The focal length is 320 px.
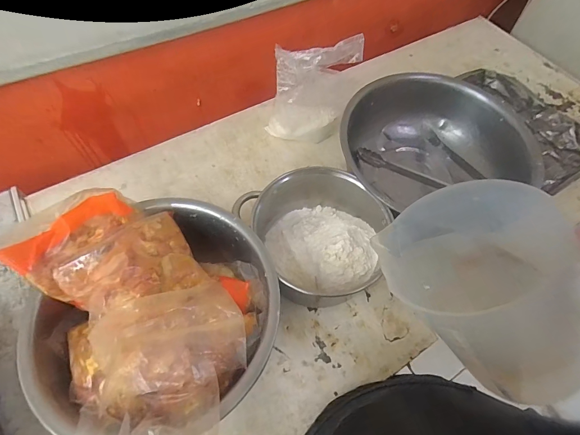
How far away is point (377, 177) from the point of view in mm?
716

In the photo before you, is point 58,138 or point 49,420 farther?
point 58,138

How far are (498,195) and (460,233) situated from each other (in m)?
0.089

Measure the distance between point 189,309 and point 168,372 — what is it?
3.46 inches

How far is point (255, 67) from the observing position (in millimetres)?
926

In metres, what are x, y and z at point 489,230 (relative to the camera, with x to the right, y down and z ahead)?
(0.283, 0.019, 0.458)

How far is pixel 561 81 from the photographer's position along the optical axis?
93.5cm

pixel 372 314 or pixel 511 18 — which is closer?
pixel 372 314

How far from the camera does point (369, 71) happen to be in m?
0.981

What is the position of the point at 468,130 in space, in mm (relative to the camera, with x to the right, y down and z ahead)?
(406, -198, 737)

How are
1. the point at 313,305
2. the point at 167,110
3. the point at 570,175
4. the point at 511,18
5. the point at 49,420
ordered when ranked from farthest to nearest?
the point at 511,18
the point at 167,110
the point at 570,175
the point at 313,305
the point at 49,420

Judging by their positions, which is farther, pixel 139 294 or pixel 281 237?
pixel 281 237

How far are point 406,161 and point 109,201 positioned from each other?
65.8cm

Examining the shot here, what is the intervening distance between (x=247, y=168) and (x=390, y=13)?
76.0 cm

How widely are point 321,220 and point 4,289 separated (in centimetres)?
58.8

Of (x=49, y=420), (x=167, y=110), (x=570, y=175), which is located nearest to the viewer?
(x=49, y=420)

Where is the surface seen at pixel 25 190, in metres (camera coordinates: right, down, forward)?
(-0.650, -0.067, 0.794)

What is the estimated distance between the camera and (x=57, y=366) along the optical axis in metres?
0.437

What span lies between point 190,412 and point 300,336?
0.722 ft

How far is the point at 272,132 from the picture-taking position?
77.7cm

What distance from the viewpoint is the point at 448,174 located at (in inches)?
29.52

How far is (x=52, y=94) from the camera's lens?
26.82 inches

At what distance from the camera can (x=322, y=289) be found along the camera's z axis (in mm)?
580
